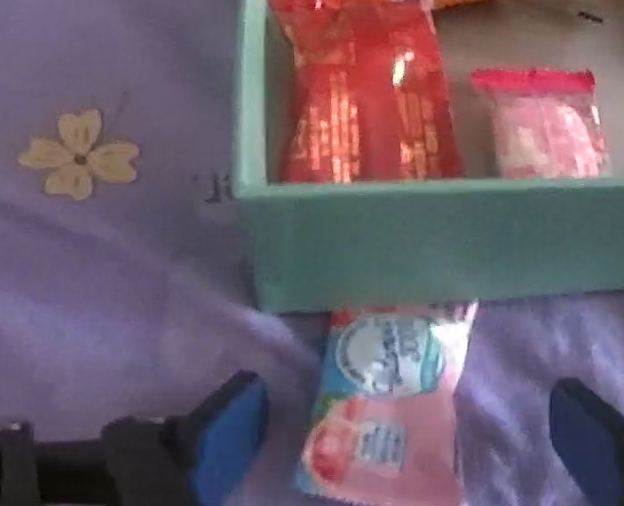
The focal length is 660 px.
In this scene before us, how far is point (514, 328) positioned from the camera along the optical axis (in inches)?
6.91

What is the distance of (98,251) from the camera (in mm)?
185

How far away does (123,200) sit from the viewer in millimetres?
194

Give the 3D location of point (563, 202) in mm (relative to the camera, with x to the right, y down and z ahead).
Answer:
(53, -11, 132)

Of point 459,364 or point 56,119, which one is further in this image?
point 56,119

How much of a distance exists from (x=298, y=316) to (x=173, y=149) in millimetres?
70

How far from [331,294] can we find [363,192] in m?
0.045

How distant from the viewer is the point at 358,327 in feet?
0.563

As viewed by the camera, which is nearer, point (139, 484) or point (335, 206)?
point (139, 484)

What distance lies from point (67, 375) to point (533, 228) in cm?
12.3

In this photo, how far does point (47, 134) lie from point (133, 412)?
0.101 meters

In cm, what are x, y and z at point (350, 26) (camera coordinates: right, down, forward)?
(1.1, -7.2, 20.1)

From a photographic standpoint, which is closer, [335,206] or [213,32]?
[335,206]

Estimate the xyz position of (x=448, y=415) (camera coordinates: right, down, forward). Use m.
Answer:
(0.033, 0.040, 0.157)

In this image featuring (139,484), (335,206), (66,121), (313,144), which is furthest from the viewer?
(66,121)

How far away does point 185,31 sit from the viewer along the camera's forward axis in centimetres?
22.8

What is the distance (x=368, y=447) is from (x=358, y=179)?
0.245 feet

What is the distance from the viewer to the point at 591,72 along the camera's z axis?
214 mm

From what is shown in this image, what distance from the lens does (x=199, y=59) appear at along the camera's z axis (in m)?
0.221

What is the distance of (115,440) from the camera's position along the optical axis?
9.3 centimetres

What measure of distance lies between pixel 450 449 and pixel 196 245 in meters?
0.089

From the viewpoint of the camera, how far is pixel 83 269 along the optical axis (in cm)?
18.1

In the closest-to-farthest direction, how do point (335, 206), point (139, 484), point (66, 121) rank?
1. point (139, 484)
2. point (335, 206)
3. point (66, 121)
